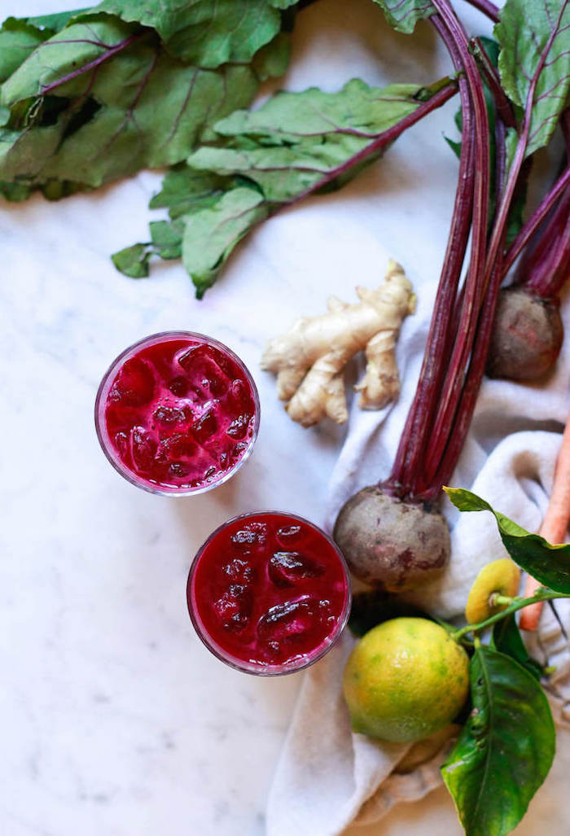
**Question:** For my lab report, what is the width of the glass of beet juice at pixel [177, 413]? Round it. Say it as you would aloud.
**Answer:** Three inches

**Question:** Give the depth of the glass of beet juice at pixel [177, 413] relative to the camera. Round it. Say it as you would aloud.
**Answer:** Twenty-five inches

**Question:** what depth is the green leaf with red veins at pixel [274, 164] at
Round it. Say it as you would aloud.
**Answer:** Twenty-seven inches

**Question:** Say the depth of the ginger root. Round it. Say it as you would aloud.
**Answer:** Twenty-seven inches

